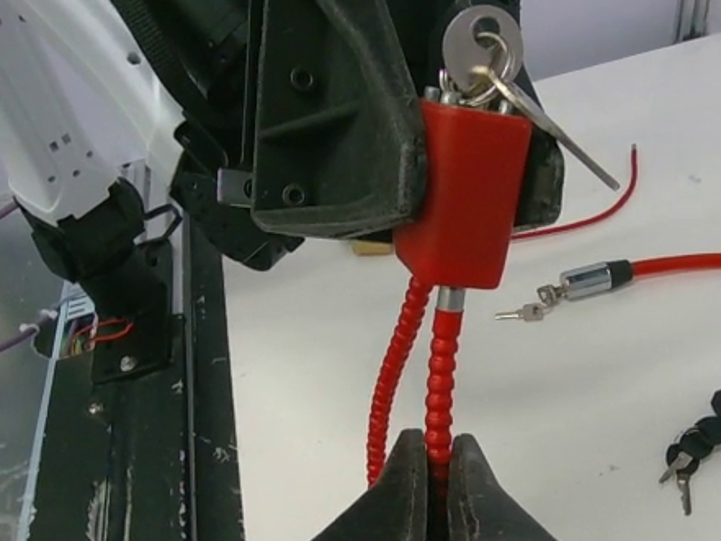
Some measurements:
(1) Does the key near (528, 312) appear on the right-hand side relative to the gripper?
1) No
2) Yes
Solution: 2) Yes
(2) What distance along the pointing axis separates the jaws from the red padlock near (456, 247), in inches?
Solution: 0.2 in
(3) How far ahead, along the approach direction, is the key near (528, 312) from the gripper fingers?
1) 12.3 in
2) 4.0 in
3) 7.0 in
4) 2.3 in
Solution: 1) 12.3 in
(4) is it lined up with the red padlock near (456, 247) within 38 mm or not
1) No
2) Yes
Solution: 1) No
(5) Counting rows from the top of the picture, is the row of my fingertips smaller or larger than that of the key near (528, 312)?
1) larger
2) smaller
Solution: 1) larger
